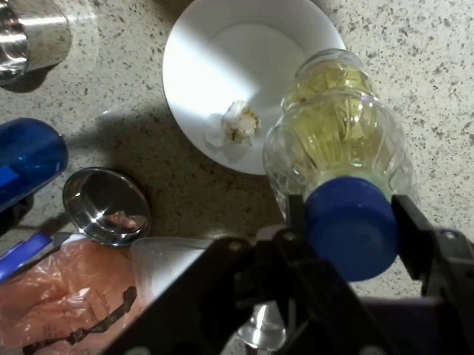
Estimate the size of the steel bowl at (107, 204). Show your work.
Real span ~ 13.0 cm
Edge pixels: (86, 167), (129, 244)
Apparent span = sqrt((129 - 86)**2 + (244 - 167)**2) = 88 px
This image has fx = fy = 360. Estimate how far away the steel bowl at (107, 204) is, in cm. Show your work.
Distance from the camera = focal length * real span / apparent span = 360 * 13.0 / 88 = 53.2 cm
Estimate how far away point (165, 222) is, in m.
0.547
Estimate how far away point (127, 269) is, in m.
0.557
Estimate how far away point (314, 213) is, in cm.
15.4
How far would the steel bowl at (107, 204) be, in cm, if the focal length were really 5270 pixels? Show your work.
Distance from the camera = focal length * real span / apparent span = 5270 * 13.0 / 88 = 778.5 cm
